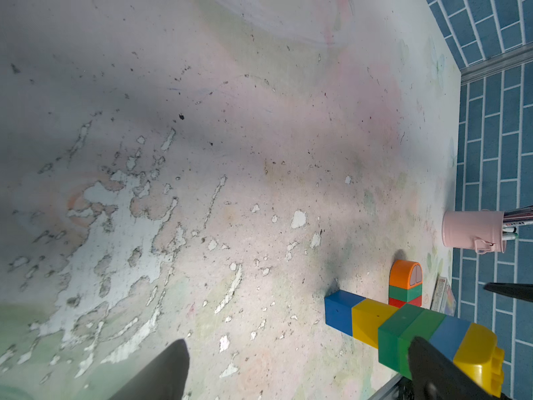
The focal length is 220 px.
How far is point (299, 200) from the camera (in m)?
0.24
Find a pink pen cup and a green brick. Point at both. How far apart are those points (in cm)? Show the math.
Pink pen cup: pixel (470, 229), depth ~ 53.8 cm
Green brick: pixel (390, 329), depth ~ 20.7 cm
Gap across the image ~ 33.5 cm
Depth gap = 53.8 - 20.7 = 33.1 cm
Straight-line distance = sqrt(gap across the image**2 + depth gap**2) = sqrt(33.5**2 + 33.1**2) = 47.1 cm
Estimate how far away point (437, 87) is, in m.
0.54
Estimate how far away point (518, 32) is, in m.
0.59
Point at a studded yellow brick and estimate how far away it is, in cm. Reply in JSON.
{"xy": [370, 313], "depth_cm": 23.4}
